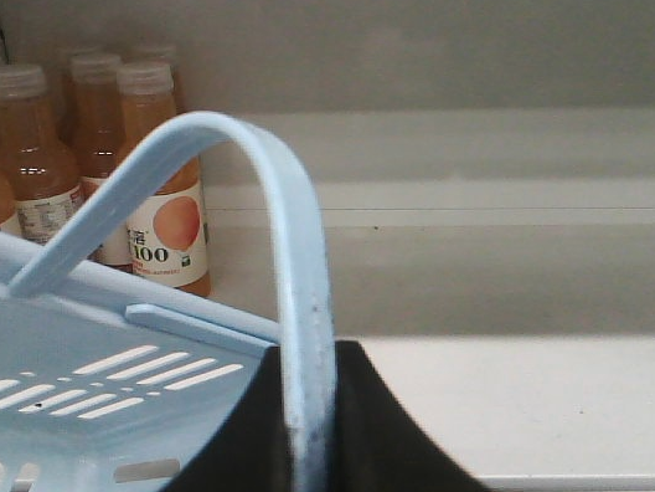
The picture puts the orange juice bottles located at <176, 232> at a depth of 49.2 cm.
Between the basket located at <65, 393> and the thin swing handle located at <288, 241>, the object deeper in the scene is the basket.
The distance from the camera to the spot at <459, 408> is 42.3 cm.
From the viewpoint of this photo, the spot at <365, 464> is 7.8 cm away.
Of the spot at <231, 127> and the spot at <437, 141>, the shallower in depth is the spot at <231, 127>.
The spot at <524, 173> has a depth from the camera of 65.2 cm.
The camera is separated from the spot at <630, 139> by 63.5 cm.
